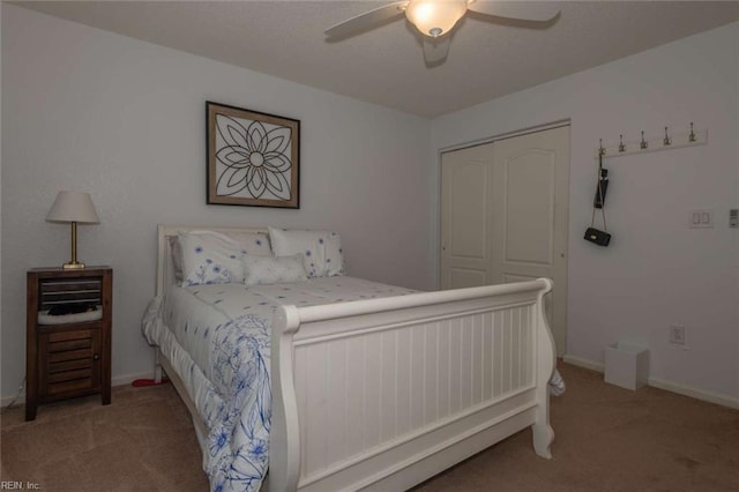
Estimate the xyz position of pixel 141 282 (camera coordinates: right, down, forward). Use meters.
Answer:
(-1.57, 0.25, 2.70)

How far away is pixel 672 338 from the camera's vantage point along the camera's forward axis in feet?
8.59

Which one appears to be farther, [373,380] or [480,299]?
[480,299]

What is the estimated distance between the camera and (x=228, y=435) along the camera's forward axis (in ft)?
3.99

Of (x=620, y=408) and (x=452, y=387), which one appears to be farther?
(x=620, y=408)

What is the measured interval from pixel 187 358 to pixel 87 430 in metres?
0.76

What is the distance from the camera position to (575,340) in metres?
3.15

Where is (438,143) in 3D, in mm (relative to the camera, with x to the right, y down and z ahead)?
(755, -1123, 4305)

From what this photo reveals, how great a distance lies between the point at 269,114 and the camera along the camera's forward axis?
318 centimetres

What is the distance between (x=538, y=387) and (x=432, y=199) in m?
2.82

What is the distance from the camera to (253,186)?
3127mm

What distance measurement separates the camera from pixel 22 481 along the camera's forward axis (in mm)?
1597

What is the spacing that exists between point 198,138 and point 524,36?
7.71 ft

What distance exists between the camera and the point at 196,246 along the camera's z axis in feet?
8.23

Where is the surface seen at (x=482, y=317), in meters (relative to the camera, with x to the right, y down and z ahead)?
(0.47, 0.30, 1.65)

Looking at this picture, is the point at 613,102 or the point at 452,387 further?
the point at 613,102

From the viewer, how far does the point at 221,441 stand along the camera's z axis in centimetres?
122

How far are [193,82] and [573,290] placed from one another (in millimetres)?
3322

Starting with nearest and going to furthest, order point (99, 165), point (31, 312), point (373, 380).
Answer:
point (373, 380)
point (31, 312)
point (99, 165)

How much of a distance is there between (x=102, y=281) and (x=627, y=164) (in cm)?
355

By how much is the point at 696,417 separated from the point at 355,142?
3191mm

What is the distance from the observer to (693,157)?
2.52m

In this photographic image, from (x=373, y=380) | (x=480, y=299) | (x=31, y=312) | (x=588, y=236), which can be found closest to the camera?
(x=373, y=380)
